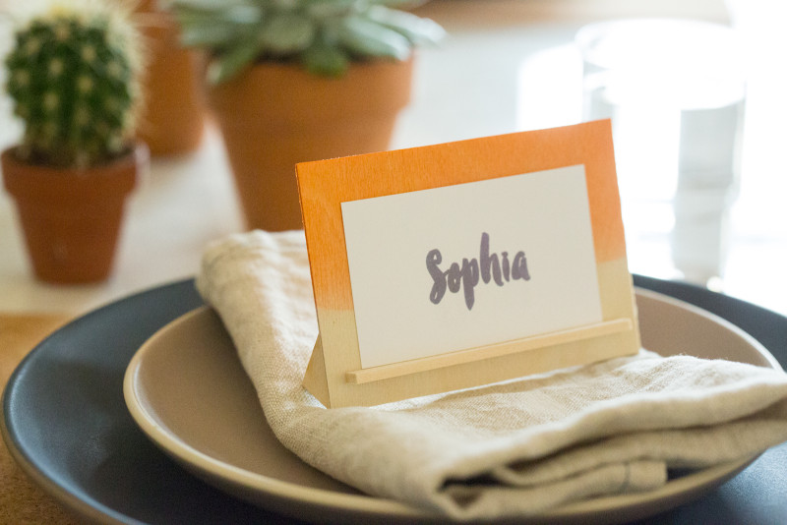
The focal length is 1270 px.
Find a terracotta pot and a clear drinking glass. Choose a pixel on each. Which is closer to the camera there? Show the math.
Terracotta pot: pixel (301, 127), depth ≈ 67.3 cm
Clear drinking glass: pixel (670, 135), depth ≈ 60.6 cm
Compare the depths: 60.6 < 67.3
Answer: clear drinking glass
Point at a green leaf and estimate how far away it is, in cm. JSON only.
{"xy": [407, 25], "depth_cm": 70.1}
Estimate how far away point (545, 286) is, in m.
0.380
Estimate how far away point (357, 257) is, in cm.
36.2
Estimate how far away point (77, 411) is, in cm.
37.4
